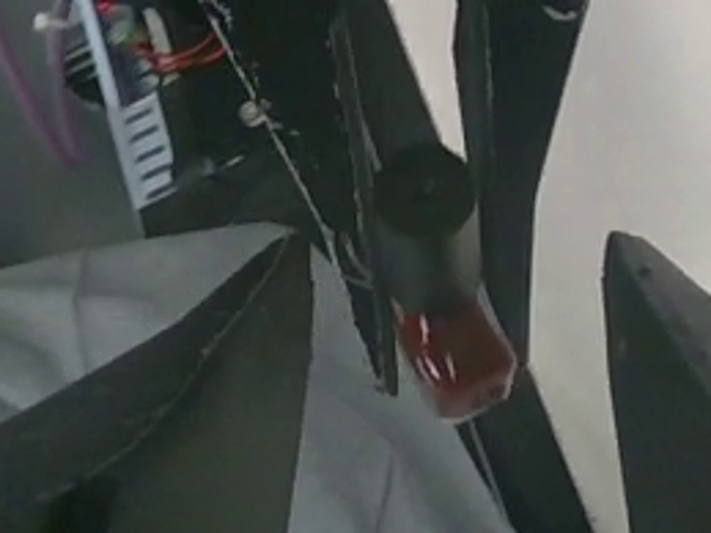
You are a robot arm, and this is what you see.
I'd like the distance from the camera to the spot at pixel (80, 292). (Unit: m)
=> Approx. 0.511 m
I'd like the distance from the camera to the spot at pixel (542, 45). (Unit: m)
=> Approx. 0.160 m
I'd like the distance from the camera to the spot at pixel (108, 416). (Unit: m)
=> Approx. 0.090 m
I'd like the distance from the camera to the spot at pixel (59, 185). (Unit: m)
=> Approx. 0.598 m
I'd like the distance from the camera to the spot at pixel (42, 157). (Unit: m)
=> Approx. 0.604 m
I'd like the distance from the camera to the spot at pixel (281, 61). (Unit: m)
=> Approx. 0.160 m
What's the z-distance of the spot at pixel (207, 386) from the camera in m?
=> Approx. 0.096 m
